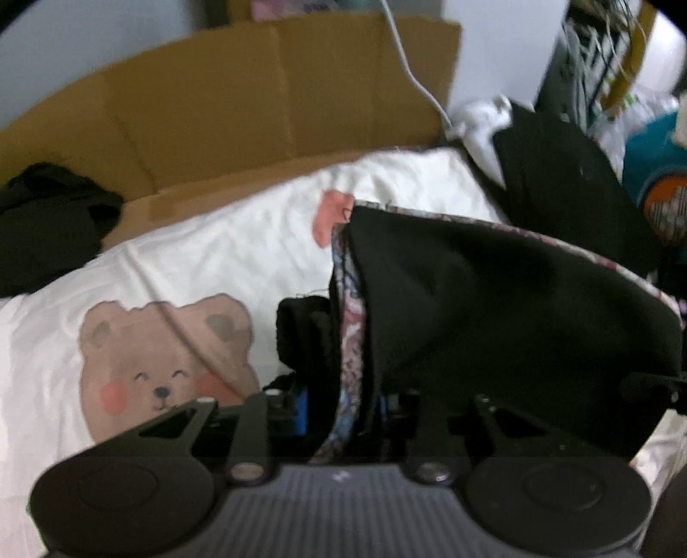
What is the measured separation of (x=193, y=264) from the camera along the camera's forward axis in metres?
0.313

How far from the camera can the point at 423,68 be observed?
0.321 meters

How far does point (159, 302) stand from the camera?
0.287 m

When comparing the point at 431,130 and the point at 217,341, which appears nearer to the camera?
the point at 217,341

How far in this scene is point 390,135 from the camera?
41.8 centimetres

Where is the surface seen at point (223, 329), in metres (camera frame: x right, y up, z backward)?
(-0.111, -0.025, -0.280)

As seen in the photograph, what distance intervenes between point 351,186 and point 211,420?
1.085 feet

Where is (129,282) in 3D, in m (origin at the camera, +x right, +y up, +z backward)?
(-0.236, 0.022, -0.297)

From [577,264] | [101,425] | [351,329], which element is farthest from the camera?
[101,425]

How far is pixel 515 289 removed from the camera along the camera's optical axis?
0.141 meters

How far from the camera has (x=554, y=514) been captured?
0.037 meters

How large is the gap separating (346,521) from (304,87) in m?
0.418

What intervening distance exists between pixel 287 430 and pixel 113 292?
1.035 feet

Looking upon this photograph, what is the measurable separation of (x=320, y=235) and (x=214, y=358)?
168 millimetres

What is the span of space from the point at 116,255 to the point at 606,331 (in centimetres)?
46.7

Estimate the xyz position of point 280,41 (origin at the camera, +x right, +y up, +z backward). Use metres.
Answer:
(-0.070, 0.296, -0.265)

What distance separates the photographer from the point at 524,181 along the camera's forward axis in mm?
327

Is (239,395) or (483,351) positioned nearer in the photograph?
(483,351)

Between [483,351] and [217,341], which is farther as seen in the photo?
[217,341]

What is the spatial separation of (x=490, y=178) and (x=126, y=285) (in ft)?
1.518

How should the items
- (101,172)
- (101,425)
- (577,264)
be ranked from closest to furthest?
(577,264)
(101,425)
(101,172)

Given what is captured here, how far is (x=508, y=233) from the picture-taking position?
0.145 metres

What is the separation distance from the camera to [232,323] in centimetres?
28.4
